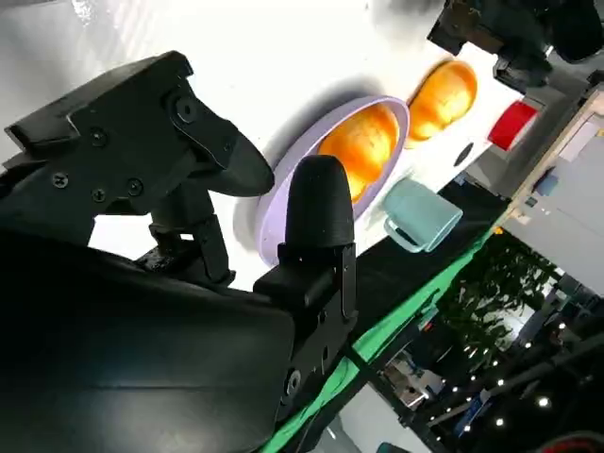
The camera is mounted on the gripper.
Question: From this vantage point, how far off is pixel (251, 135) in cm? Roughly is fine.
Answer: 25 cm

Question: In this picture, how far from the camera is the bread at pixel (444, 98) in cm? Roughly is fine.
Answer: 38 cm

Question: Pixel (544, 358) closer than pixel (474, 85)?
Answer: Nope

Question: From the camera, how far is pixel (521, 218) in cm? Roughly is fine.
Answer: 233 cm

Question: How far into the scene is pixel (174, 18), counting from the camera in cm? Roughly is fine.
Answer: 17 cm

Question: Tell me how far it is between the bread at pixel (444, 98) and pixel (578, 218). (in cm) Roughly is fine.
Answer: 223 cm

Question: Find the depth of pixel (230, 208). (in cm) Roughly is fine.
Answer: 29 cm

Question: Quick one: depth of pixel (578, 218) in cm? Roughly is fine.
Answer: 209 cm

